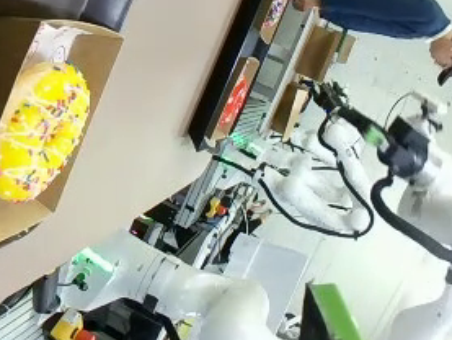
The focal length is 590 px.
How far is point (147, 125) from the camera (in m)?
0.712
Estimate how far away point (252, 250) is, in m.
2.827
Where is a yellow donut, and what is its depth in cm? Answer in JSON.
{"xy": [39, 133], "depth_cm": 36.0}
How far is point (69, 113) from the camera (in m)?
0.381
